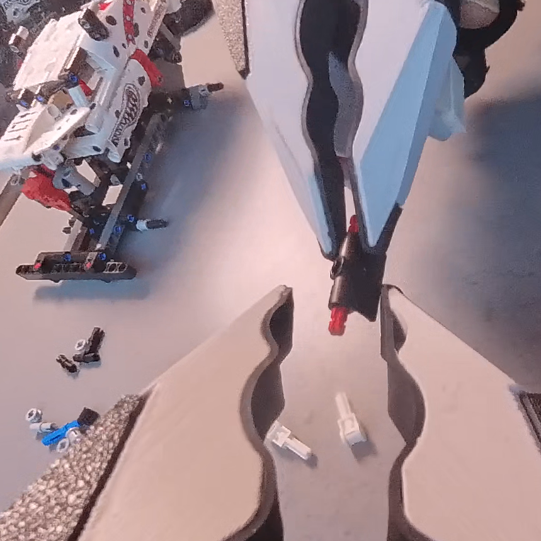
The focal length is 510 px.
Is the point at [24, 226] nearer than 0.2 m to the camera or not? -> no
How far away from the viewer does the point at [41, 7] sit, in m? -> 0.541 m
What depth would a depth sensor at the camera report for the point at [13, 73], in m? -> 0.541 m
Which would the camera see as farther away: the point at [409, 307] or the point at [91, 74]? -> the point at [91, 74]
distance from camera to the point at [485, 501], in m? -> 0.066 m
